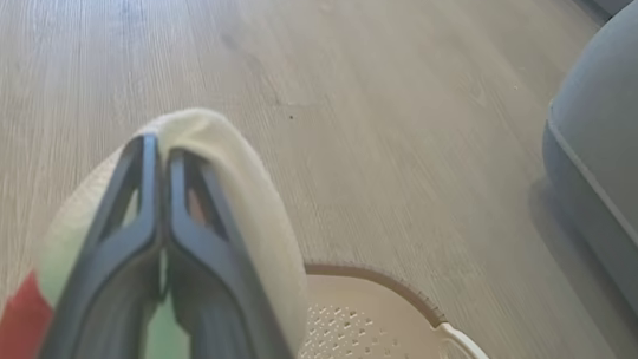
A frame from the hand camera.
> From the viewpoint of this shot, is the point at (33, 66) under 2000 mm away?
Yes.
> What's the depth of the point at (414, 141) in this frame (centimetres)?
~87.9 cm.
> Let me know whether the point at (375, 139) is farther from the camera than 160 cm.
No.
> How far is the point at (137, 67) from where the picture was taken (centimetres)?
~82.6 cm.
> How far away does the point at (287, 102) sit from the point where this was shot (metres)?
~0.864 m.
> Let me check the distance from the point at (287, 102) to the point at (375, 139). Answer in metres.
~0.134 m.
